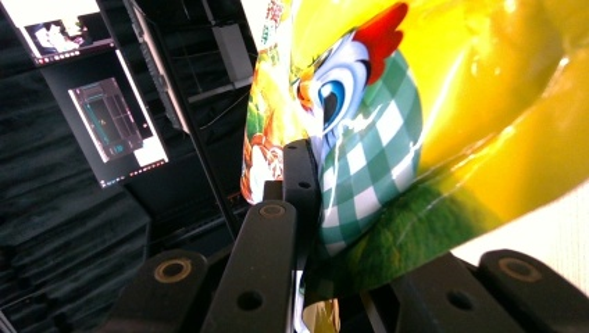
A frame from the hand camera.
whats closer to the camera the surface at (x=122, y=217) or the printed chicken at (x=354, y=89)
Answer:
the printed chicken at (x=354, y=89)
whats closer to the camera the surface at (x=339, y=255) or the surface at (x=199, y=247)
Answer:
the surface at (x=339, y=255)
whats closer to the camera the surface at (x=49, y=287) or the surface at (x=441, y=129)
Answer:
the surface at (x=441, y=129)
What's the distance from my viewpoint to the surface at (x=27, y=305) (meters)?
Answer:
Maybe 1.76 meters.
